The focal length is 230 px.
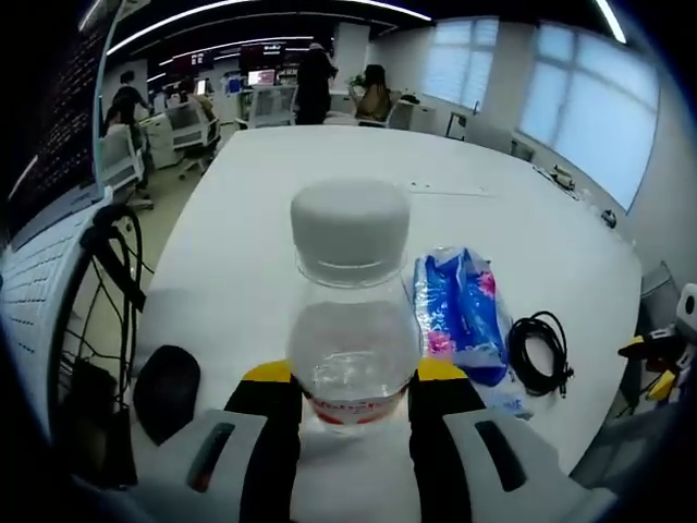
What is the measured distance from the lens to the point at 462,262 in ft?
0.78

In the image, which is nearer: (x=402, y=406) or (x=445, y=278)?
(x=402, y=406)

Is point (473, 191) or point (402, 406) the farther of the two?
point (473, 191)

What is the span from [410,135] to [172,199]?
2153 millimetres

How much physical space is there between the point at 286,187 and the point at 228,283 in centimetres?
23.4

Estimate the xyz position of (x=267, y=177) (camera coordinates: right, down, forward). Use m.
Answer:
(-0.183, -0.172, 0.432)

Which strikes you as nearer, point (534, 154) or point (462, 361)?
point (462, 361)

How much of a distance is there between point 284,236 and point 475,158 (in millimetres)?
864

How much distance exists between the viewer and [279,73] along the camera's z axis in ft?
7.32

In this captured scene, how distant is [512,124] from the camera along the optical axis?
6.608 ft

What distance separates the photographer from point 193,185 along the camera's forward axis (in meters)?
1.84

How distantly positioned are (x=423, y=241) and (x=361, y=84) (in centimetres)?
357.4

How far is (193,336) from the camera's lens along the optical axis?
0.597ft

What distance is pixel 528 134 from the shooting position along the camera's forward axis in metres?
1.84

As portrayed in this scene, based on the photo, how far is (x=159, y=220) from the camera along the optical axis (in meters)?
1.42

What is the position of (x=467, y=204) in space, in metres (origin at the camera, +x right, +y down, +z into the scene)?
(0.246, -0.122, 0.453)

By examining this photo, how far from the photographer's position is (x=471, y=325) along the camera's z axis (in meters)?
0.18
